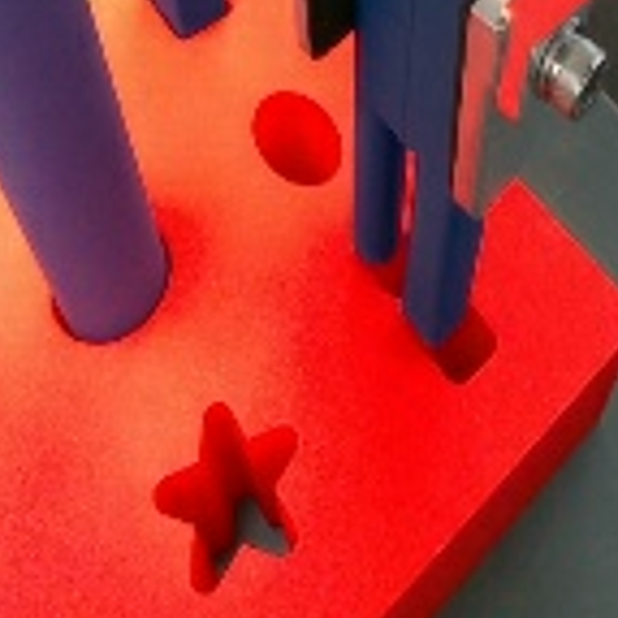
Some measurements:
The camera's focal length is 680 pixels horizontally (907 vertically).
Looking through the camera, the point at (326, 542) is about 173mm away.
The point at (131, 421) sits 192mm from the camera.
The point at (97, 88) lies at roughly 157mm from the camera.
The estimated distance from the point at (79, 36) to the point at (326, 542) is 106mm.
